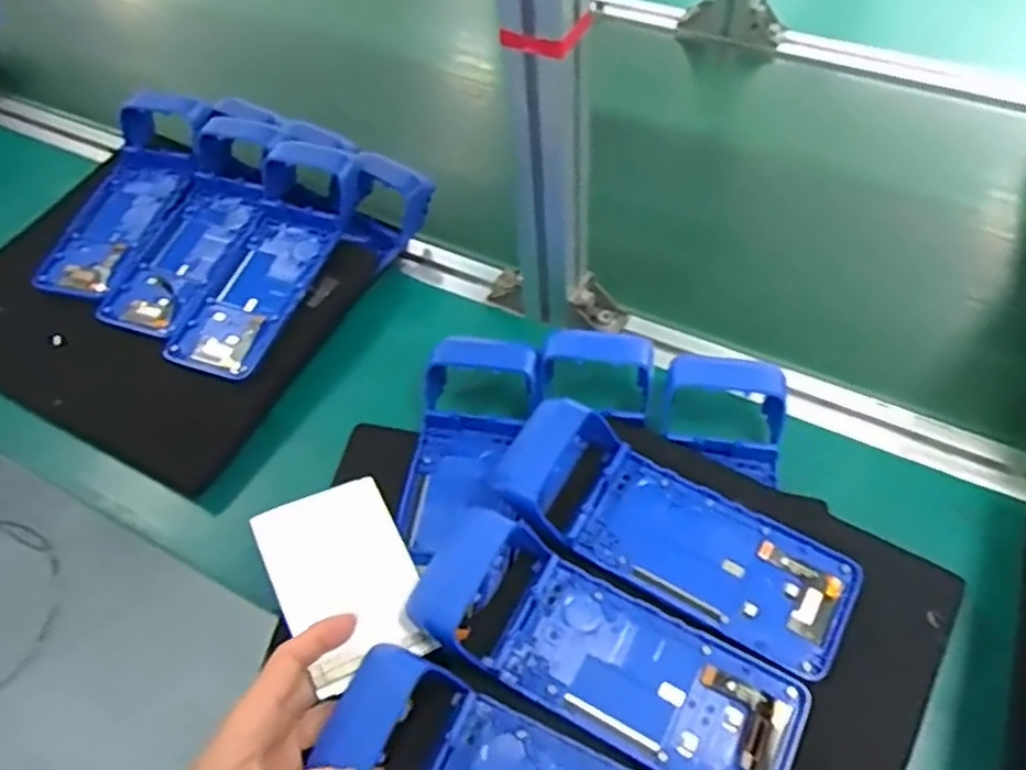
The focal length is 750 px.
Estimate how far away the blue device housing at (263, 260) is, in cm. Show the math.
Endpoints: (331, 147), (208, 374)
Physical size ≈ 21.9 cm
Size in the image = sqrt((331 - 208)^2 + (374 - 147)^2) = 258 px
Depth = focal length * physical size / size in the image = 750 * 21.9 / 258 = 63.7 cm
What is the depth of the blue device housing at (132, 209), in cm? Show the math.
Endpoints: (182, 96), (76, 297)
Physical size ≈ 20.8 cm
Size in the image = sqrt((182 - 76)^2 + (297 - 96)^2) = 227 px
Depth = focal length * physical size / size in the image = 750 * 20.8 / 227 = 68.7 cm
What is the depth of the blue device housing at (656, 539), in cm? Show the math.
Endpoints: (511, 443), (843, 635)
Physical size ≈ 23.9 cm
Size in the image = sqrt((843 - 511)^2 + (635 - 443)^2) = 384 px
Depth = focal length * physical size / size in the image = 750 * 23.9 / 384 = 46.7 cm
